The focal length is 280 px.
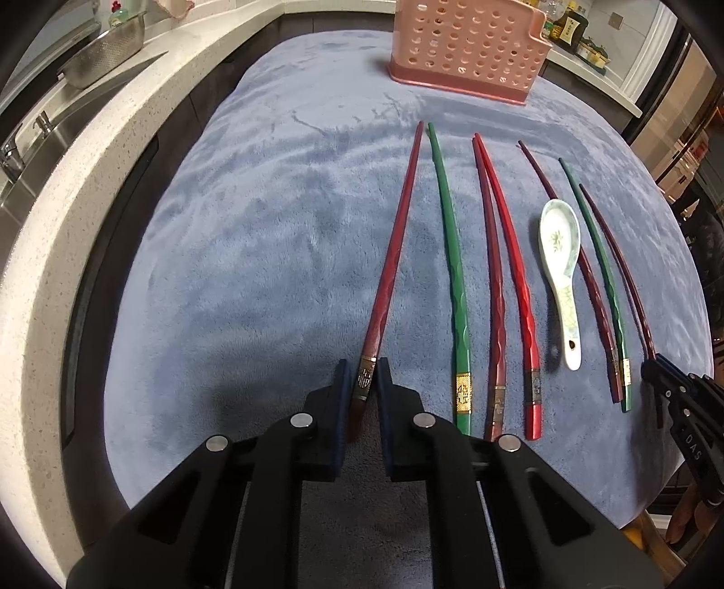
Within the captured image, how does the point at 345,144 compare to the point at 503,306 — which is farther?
the point at 345,144

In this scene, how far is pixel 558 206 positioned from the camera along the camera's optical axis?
0.513ft

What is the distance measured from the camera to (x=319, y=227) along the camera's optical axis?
153 millimetres

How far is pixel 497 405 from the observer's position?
0.121m

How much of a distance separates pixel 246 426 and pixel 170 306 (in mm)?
78

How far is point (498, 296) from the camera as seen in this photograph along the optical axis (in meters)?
0.143

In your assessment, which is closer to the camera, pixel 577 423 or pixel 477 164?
pixel 577 423

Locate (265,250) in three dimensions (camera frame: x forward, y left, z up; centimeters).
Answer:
(14.4, 5.3, 2.4)

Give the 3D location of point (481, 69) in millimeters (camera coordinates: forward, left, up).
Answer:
(218, -135, 256)

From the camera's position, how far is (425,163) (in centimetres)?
18.4

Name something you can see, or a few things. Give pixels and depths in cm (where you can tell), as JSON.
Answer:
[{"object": "speckled counter", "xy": [91, 150]}, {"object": "pink perforated utensil holder", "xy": [470, 45]}, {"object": "dark red chopstick", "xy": [393, 253], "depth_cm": 15.1}, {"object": "blue-grey fleece mat", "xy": [254, 253], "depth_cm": 14.3}, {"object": "white ceramic spoon", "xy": [561, 267], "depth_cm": 15.2}]

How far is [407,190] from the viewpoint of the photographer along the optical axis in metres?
0.172

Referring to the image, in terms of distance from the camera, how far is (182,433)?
109 mm

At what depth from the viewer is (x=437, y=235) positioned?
0.523 ft

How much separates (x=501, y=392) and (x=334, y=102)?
0.874 ft

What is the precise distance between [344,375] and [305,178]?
5.10 inches

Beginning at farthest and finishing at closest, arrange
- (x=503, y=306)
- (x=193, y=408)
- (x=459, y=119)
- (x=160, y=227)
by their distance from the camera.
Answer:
1. (x=459, y=119)
2. (x=160, y=227)
3. (x=503, y=306)
4. (x=193, y=408)

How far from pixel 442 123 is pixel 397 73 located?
0.354 ft
